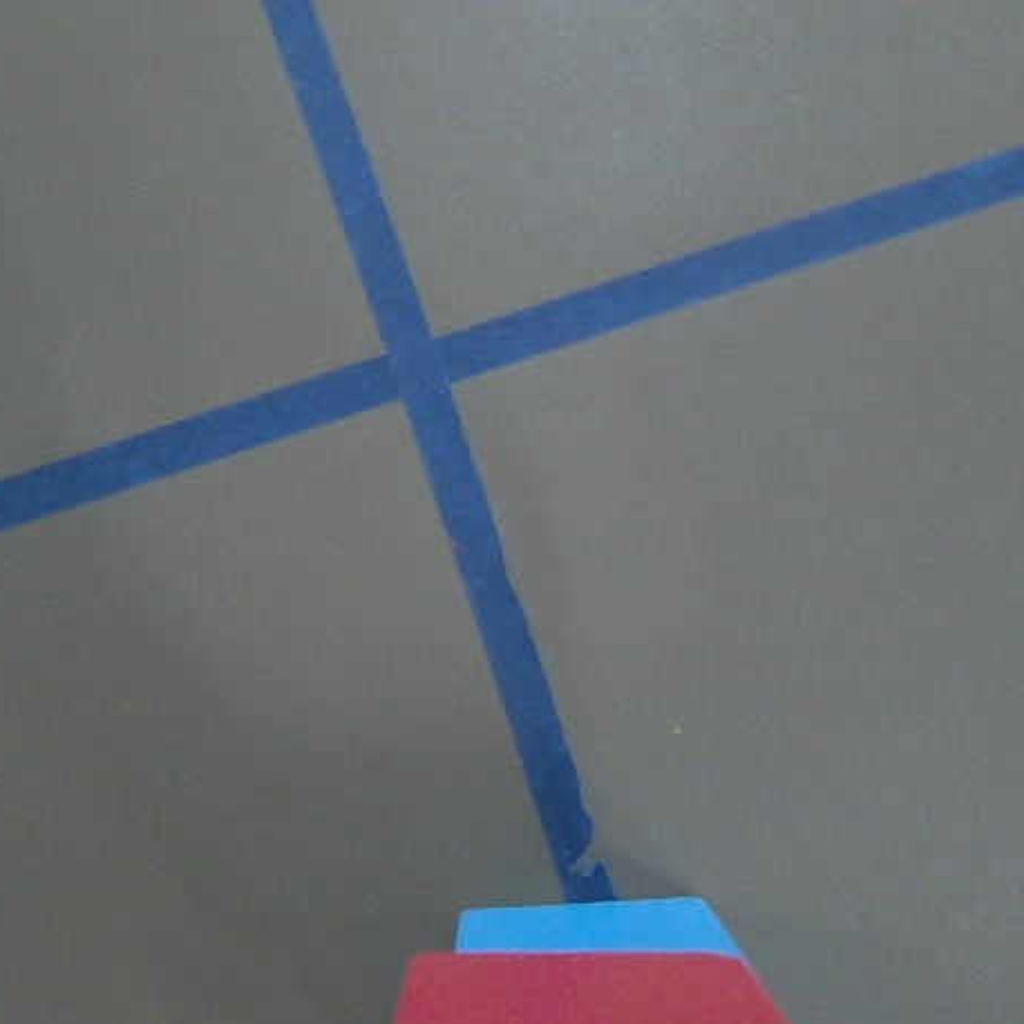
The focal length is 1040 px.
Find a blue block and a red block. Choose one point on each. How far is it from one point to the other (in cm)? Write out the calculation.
Blue block: pixel (591, 924), depth ~ 19.4 cm
Red block: pixel (600, 1011), depth ~ 13.8 cm
Gap across the image ~ 1.0 cm
Depth gap = 19.4 - 13.8 = 5.6 cm
Distance = sqrt(gap across the image**2 + depth gap**2) = sqrt(1.0**2 + 5.6**2) = 5.7 cm
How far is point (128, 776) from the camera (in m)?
0.208
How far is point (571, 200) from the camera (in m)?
0.217
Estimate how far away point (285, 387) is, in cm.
21.4
